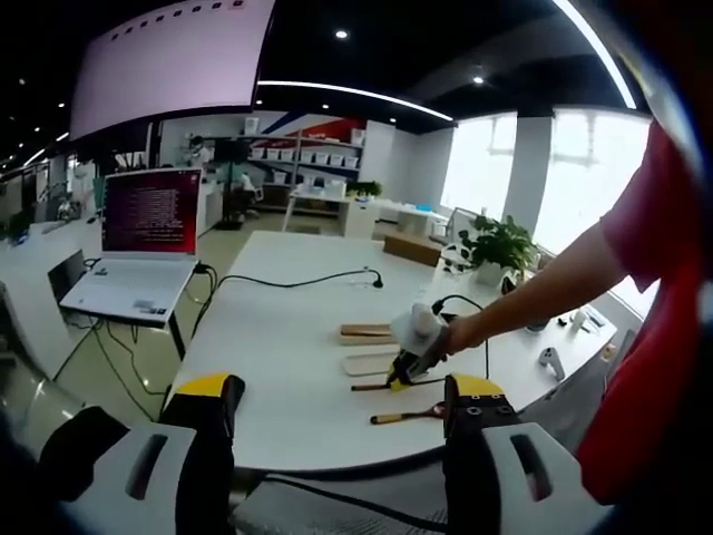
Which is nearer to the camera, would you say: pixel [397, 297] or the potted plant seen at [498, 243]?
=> Pixel [397, 297]
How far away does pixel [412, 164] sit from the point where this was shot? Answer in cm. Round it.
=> About 588 centimetres
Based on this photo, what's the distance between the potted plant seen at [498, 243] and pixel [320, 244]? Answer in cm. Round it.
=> About 91 centimetres
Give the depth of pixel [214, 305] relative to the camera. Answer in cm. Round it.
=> About 57 centimetres
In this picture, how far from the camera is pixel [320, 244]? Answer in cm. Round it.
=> About 119 centimetres
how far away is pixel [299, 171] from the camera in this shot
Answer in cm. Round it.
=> About 554 centimetres
